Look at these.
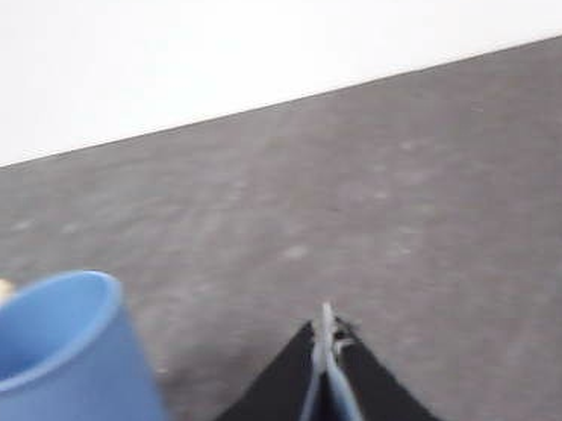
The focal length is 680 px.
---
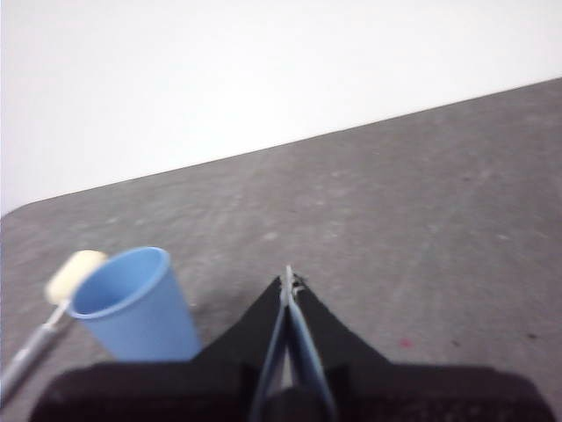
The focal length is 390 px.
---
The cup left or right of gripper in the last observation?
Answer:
left
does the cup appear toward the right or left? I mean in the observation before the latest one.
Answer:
left
